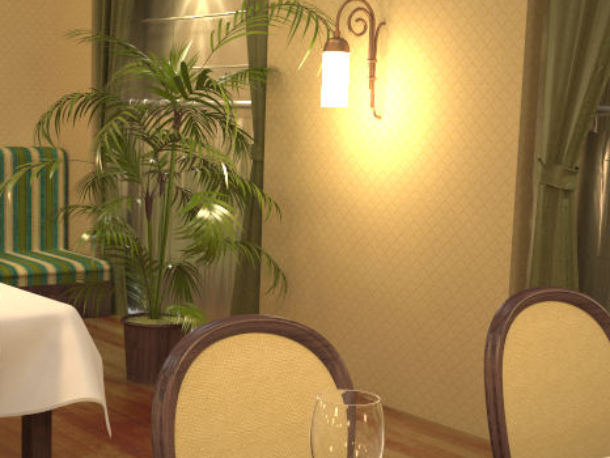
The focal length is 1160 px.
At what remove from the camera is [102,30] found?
281 inches

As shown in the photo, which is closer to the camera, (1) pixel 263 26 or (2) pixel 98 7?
(1) pixel 263 26

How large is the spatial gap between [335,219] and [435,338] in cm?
82

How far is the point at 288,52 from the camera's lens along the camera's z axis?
5.72m

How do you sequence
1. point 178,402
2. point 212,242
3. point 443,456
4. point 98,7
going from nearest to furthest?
point 178,402 → point 443,456 → point 212,242 → point 98,7

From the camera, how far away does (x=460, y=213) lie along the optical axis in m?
4.86

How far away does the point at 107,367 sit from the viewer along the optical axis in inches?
227

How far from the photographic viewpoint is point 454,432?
191 inches

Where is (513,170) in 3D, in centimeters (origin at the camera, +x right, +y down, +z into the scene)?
(80, -22, 463)

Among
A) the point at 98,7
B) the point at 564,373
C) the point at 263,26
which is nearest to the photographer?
the point at 564,373

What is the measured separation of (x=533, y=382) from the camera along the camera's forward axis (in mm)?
2409

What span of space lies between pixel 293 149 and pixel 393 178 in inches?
28.4

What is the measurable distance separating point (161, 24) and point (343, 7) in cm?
232

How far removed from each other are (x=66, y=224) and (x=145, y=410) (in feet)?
9.56

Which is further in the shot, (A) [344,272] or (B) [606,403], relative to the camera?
(A) [344,272]

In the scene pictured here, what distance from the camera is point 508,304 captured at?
2.42 m

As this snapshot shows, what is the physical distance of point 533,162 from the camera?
15.3 ft

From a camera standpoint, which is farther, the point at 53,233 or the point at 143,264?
the point at 53,233

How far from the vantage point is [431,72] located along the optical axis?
4.96 m

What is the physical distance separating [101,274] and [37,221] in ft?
2.30

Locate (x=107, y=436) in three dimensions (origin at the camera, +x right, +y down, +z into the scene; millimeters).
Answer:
(-785, 828, 4554)

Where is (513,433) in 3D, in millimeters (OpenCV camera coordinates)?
(417, 412, 2364)

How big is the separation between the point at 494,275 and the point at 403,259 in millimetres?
521
